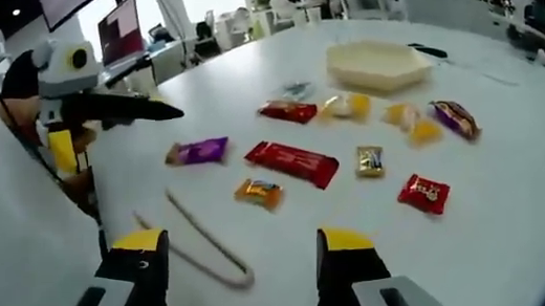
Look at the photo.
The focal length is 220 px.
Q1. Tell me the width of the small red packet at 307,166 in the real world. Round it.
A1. 3 cm

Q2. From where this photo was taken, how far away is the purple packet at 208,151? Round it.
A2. 26 cm

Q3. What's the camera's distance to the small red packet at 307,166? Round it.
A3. 20 cm

